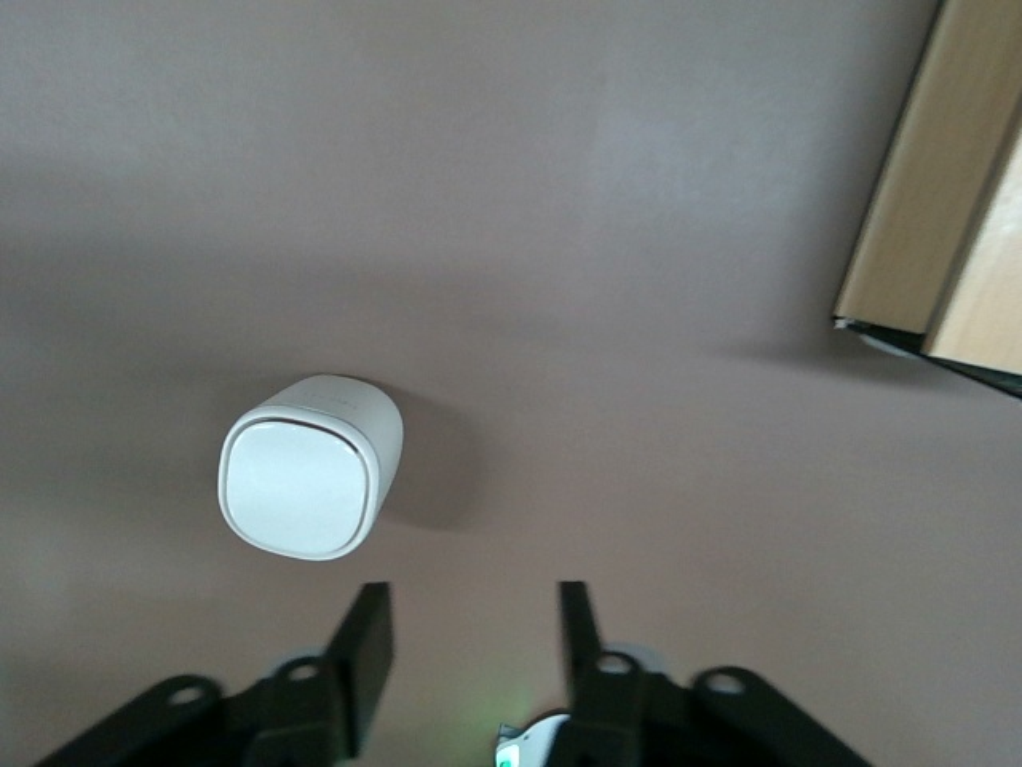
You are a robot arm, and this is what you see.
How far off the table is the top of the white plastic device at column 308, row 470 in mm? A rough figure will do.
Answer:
It reaches 135 millimetres.
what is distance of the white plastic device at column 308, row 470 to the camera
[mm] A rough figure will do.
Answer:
Depth: 502 millimetres.
